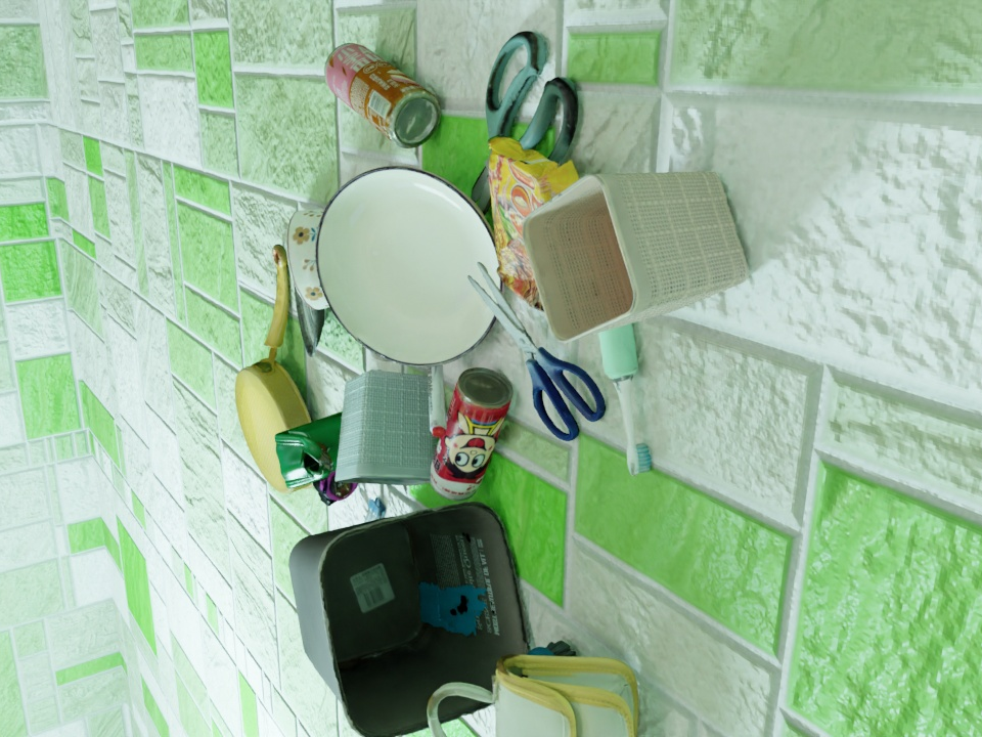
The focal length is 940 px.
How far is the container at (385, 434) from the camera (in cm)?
98.4
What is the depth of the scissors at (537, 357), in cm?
80.1
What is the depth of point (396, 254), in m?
0.86
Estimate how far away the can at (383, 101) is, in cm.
92.1
